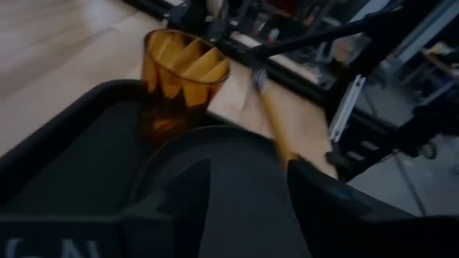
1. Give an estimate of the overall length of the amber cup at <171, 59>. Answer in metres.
Approximately 0.110 m.
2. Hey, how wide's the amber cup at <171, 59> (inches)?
It's about 2.8 in across.
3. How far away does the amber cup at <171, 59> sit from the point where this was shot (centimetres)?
It's 25.9 cm away.
